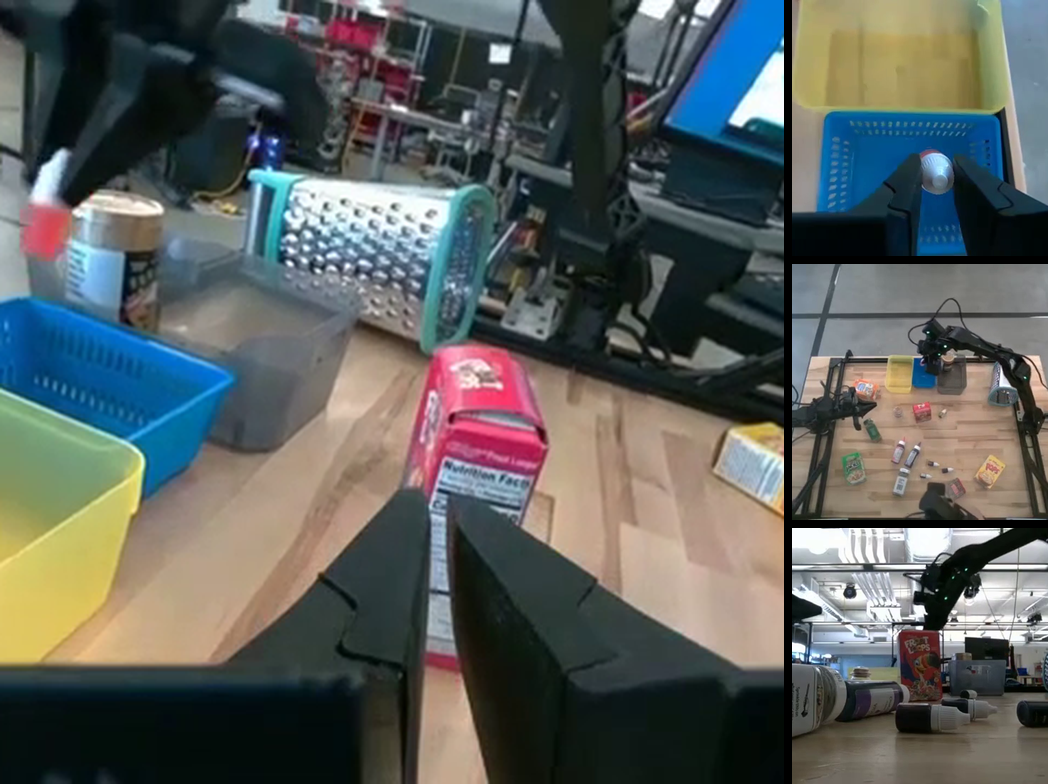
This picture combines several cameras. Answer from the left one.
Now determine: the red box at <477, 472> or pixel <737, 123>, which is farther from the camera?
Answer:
pixel <737, 123>
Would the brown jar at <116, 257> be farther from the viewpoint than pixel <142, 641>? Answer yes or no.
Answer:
yes
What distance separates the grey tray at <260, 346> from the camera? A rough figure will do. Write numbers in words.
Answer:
forty-two centimetres
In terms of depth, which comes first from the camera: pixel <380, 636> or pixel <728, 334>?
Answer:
pixel <380, 636>
